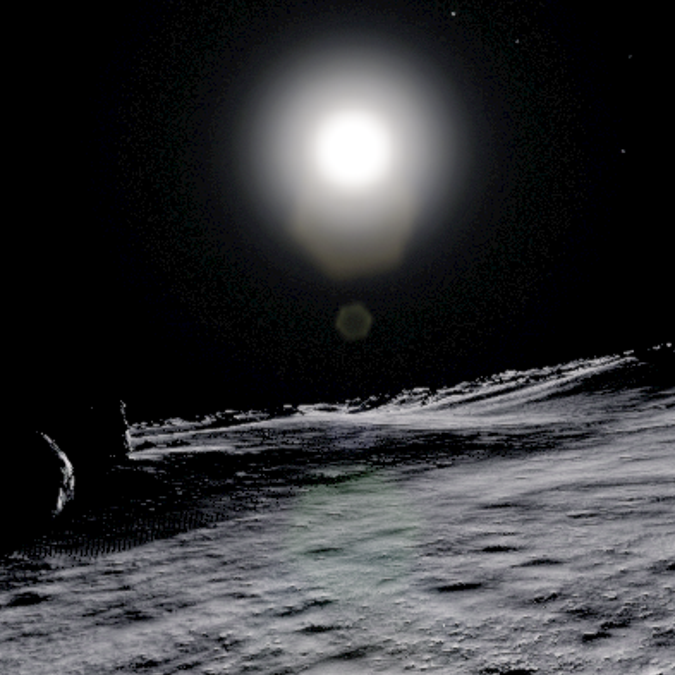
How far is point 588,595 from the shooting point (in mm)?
7557

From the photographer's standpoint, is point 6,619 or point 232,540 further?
point 232,540

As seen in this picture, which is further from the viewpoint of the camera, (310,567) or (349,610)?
(310,567)

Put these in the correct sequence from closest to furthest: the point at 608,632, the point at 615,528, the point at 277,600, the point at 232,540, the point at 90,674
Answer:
the point at 608,632 → the point at 90,674 → the point at 277,600 → the point at 615,528 → the point at 232,540

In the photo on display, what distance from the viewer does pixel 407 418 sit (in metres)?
35.8

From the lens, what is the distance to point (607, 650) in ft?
19.5

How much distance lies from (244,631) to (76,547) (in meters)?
10.2

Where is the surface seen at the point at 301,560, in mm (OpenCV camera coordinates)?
(-782, 4999, 11808)

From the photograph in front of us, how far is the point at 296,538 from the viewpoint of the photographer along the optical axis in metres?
13.7

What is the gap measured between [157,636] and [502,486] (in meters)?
10.2

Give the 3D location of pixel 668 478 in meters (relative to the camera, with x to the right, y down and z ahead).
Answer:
(8.44, 3.69, 13.52)

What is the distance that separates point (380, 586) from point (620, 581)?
3903 millimetres

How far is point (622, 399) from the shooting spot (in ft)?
100.0

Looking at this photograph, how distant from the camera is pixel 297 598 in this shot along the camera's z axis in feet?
31.4

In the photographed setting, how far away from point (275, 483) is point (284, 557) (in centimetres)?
834

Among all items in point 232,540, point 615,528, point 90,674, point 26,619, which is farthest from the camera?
point 232,540

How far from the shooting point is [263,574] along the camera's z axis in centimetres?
1135

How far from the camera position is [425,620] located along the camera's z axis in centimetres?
770

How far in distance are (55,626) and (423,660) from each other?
7.73m

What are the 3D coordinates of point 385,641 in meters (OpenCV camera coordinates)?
(0.66, 4.22, 7.26)

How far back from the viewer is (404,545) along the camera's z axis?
38.1 feet

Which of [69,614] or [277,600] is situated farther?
[69,614]

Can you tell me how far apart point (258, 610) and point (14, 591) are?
313 inches
